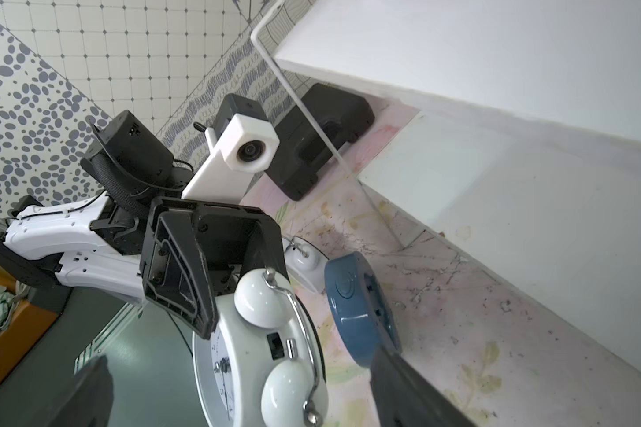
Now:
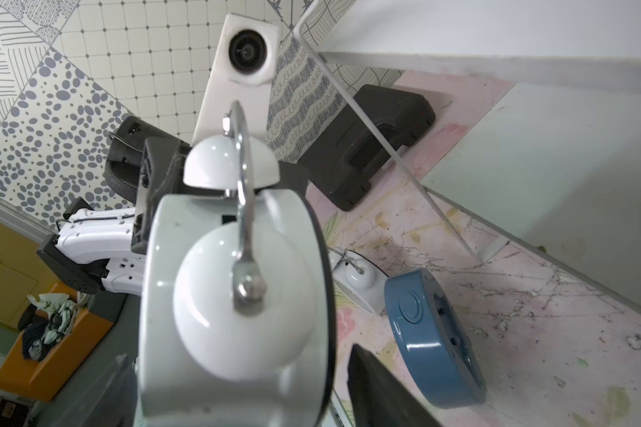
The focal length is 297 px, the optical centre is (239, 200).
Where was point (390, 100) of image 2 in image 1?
[336, 100]
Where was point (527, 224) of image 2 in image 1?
[434, 214]
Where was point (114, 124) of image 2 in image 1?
[64, 105]
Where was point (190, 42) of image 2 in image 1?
[147, 26]
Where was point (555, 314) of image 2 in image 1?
[454, 287]
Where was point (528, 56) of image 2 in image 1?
[420, 91]
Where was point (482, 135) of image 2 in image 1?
[406, 139]
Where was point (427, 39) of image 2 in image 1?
[357, 63]
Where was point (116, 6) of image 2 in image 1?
out of view
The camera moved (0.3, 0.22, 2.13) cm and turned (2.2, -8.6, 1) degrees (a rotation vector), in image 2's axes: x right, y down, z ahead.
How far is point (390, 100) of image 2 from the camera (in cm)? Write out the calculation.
Match in image 1: (336, 100)
Lens distortion: small, but non-square pixels can throw off triangulation
Depth ≈ 56.2 cm
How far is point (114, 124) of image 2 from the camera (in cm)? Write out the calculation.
Match in image 1: (64, 105)
Lens distortion: small, but non-square pixels can throw off triangulation
Depth ≈ 63.5 cm
